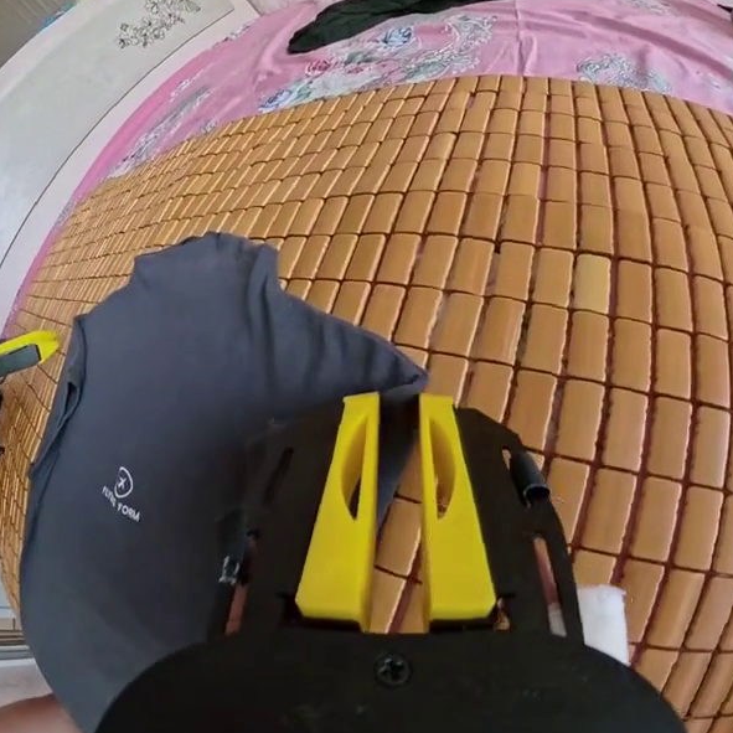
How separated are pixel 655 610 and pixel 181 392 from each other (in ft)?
1.152

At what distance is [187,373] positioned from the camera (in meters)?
0.274

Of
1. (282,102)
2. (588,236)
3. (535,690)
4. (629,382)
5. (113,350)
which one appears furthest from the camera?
(282,102)

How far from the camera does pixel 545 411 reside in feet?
0.537

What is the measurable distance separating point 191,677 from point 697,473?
0.696 feet

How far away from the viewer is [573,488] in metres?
0.144

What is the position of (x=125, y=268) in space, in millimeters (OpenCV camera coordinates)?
(-336, -141, 413)

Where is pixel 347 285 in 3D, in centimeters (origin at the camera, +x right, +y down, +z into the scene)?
(-1.4, -5.7, 24.2)

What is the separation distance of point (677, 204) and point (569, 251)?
4.18 inches

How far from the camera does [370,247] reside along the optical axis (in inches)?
9.78

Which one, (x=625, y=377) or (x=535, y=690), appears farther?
(x=625, y=377)

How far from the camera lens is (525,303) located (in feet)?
0.621

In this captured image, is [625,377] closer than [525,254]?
Yes

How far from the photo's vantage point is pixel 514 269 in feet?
0.654

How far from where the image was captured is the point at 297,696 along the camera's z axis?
0.036 meters

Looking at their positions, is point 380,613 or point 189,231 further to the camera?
point 189,231

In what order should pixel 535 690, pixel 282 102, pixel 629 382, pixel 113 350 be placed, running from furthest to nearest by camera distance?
pixel 282 102 → pixel 113 350 → pixel 629 382 → pixel 535 690

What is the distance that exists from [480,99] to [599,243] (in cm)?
21.7

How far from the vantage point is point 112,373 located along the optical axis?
32.5 centimetres

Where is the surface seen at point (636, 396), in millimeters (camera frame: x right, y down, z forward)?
(140, 13, 146)

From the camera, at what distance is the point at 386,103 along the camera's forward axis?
336 mm

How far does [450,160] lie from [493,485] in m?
0.271

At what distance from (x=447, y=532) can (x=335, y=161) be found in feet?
1.143
